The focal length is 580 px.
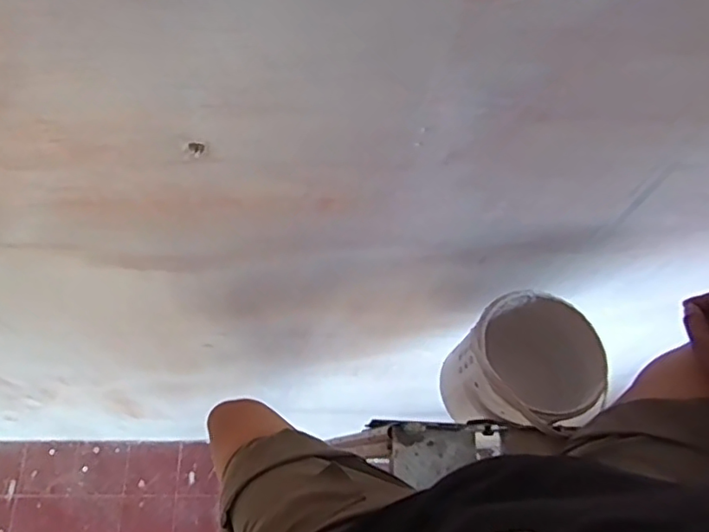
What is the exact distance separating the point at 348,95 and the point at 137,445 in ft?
7.20

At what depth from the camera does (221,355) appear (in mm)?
1230

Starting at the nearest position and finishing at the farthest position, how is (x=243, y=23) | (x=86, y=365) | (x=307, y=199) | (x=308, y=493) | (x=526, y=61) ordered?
(x=243, y=23), (x=526, y=61), (x=308, y=493), (x=307, y=199), (x=86, y=365)

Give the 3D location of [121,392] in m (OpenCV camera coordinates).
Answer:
(-0.634, 0.343, 1.545)

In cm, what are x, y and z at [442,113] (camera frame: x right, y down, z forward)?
(8.2, -14.3, 55.5)

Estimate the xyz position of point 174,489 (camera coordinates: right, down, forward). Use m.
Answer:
(-0.714, 0.886, 2.264)

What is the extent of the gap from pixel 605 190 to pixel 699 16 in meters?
0.24

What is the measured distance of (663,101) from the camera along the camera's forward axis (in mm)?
560

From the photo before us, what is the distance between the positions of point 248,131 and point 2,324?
794 millimetres

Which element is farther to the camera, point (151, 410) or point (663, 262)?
point (151, 410)

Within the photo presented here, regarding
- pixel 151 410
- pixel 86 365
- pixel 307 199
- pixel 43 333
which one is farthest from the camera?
pixel 151 410

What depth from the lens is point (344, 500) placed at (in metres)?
0.60

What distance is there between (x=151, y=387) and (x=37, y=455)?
1124mm

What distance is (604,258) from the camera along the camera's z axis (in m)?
0.85

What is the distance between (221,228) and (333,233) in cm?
14.8

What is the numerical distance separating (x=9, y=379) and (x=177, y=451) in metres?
1.01

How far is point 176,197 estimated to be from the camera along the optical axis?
0.68 meters

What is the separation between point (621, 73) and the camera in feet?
1.71

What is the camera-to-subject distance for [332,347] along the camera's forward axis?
3.945 feet

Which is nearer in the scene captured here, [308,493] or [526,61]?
[526,61]

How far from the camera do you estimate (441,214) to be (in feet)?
2.38

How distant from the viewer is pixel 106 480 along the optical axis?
88.38 inches

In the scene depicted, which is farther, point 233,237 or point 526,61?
point 233,237
